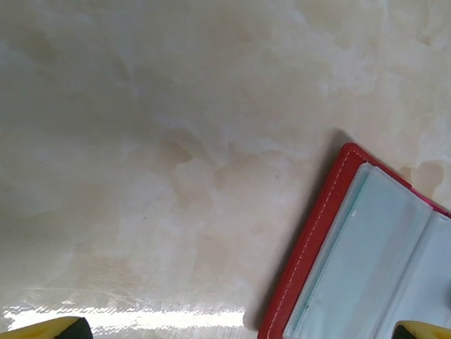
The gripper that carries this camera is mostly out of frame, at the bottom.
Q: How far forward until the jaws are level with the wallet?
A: 0.084m
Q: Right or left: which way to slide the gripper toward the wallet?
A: right
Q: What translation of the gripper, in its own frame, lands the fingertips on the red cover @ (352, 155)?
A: 0.053m right, 0.024m up and 0.087m forward
